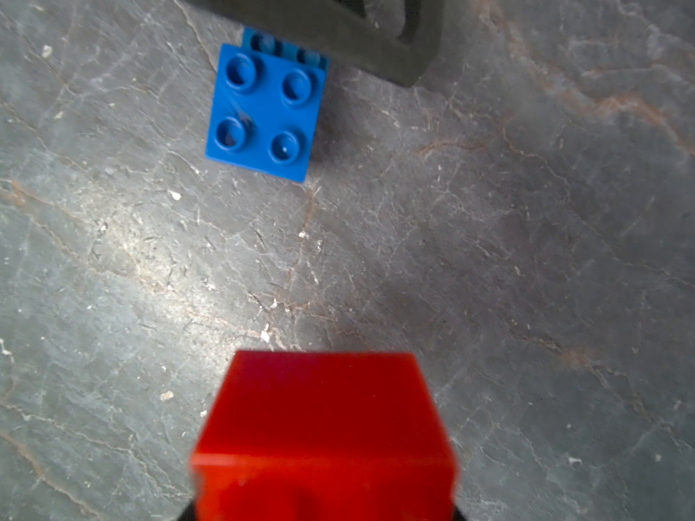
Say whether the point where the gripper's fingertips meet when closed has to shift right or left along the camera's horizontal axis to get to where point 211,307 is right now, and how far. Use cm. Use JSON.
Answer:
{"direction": "left", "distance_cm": 5.4}

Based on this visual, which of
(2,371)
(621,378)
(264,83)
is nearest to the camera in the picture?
(264,83)

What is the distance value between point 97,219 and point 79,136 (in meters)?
0.032

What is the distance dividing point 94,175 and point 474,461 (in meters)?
0.223

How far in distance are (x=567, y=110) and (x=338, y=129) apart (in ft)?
0.338

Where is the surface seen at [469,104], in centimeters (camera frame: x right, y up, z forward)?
(5.3, 6.4, 13.2)

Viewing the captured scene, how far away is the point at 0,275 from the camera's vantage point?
11.3 cm

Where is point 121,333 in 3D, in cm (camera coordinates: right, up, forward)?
(-10.4, -3.1, 12.5)

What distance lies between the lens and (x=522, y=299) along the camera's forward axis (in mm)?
151

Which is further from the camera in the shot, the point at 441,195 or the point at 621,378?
the point at 621,378

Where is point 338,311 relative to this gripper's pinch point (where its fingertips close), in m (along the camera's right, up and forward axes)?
(0.004, 0.026, 0.043)

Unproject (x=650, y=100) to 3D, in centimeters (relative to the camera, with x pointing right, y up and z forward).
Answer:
(13.5, 6.7, 14.4)

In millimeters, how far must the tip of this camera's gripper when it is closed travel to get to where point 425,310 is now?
72

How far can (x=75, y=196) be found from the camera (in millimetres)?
113

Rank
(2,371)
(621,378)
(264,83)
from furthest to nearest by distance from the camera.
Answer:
1. (621,378)
2. (2,371)
3. (264,83)

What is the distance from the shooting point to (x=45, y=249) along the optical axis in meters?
0.115

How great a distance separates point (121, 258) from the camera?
12.0 cm

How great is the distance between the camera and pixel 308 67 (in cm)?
8.4

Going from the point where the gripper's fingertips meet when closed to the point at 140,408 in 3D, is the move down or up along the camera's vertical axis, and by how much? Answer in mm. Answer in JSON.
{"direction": "down", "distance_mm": 18}

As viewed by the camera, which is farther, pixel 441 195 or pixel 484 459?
pixel 484 459

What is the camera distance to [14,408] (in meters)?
0.123

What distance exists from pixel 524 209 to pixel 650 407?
125 millimetres

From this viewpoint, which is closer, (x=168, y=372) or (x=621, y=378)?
(x=168, y=372)

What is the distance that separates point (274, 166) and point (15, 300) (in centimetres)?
13.5

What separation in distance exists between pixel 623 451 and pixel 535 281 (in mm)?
106

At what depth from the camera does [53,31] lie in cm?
10.3

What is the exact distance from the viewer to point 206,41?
0.112 meters
